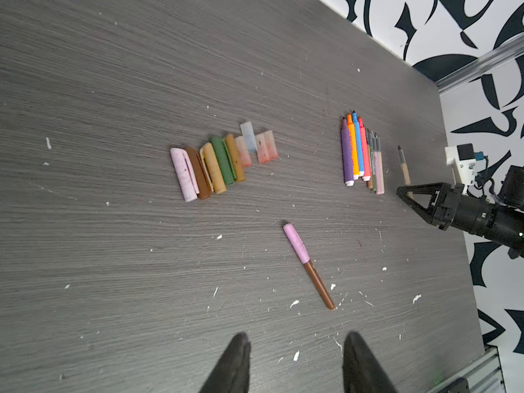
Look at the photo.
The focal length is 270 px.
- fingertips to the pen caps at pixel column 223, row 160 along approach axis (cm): 25.5
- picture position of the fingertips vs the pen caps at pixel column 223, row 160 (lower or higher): lower
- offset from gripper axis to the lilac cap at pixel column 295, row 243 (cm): 0.4 right and 13.5 down
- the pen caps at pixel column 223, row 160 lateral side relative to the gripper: left
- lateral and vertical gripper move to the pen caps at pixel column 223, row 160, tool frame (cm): 8.4 left and 2.5 down
